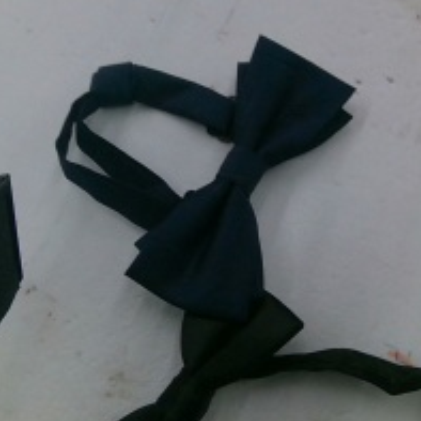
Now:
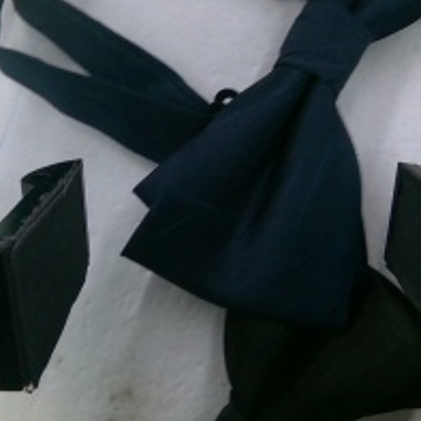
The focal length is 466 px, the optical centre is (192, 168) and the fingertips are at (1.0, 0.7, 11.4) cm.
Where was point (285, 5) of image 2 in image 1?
[227, 147]
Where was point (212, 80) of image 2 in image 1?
[185, 186]
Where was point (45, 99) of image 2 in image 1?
[88, 192]
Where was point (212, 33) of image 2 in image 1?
[187, 161]
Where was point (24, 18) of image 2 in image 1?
[80, 146]
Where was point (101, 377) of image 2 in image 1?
[104, 365]
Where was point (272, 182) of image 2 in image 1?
[209, 238]
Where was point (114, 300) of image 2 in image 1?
[118, 314]
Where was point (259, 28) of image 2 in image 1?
[213, 159]
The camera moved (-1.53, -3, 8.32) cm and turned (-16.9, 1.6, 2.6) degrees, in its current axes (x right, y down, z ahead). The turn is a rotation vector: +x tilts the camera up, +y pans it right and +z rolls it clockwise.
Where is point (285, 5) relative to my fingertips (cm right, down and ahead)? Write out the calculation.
Same point in image 1: (227, 147)
Lens distortion: small
Without the rotation = (227, 147) rotated by (16.9, -1.6, -2.6) degrees = (211, 2)
Disparity in x = 211 - 285 = -74 px
Pixels from centre = 211 - 192 = 19 px
Depth = (focal length · move right - pixels from centre · move ahead) / disparity = (466 · (-1.53) - 19 · 8.32) / (-74) = (-712.98 - 158.08) / (-74) = -871.06 / (-74) = 11.8 cm
Right of the camera = (x - centre x) · depth / focal length = (285 - 192) · 11.8 / 466 = 2.4 cm
Down from the camera = (y - centre y) · depth / focal length = (5 - 168) · 11.8 / 466 = -4.1 cm
Offset = (right, down, depth) - fingertips = (2.4, -4.1, 11.8) - (1.0, 0.7, 11.4) = (1.4, -4.8, 0.4) cm
Between the fingers? no
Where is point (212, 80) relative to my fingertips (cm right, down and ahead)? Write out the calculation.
Same point in image 1: (185, 186)
Lens distortion: small
Without the rotation = (185, 186) rotated by (16.9, -1.6, -2.6) degrees = (169, 46)
Disparity in x = 169 - 212 = -43 px
Pixels from centre = 169 - 192 = -23 px
Depth = (focal length · move right - pixels from centre · move ahead) / disparity = (466 · (-1.53) - (-23) · 8.32) / (-43) = (-712.98 - (-191.36)) / (-43) = -521.62 / (-43) = 12.1 cm
Right of the camera = (x - centre x) · depth / focal length = (212 - 192) · 12.1 / 466 = 0.5 cm
Down from the camera = (y - centre y) · depth / focal length = (80 - 168) · 12.1 / 466 = -2.3 cm
Offset = (right, down, depth) - fingertips = (0.5, -2.3, 12.1) - (1.0, 0.7, 11.4) = (-0.5, -3.0, 0.7) cm
Between the fingers? no
